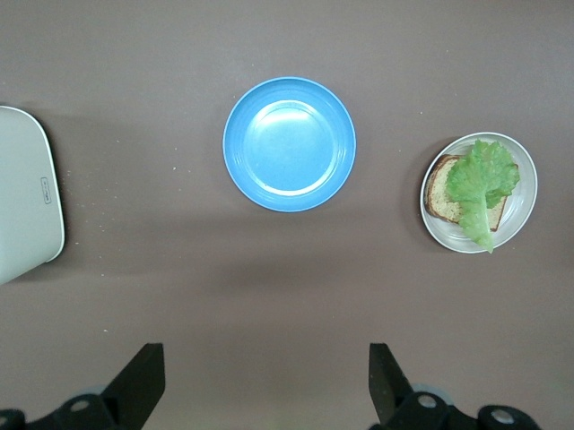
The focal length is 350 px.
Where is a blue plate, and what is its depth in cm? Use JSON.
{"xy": [290, 142], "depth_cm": 53.5}
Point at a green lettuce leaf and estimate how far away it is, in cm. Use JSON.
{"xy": [482, 176], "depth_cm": 53.2}
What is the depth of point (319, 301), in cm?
60.6
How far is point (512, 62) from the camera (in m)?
0.543
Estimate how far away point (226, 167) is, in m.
0.543
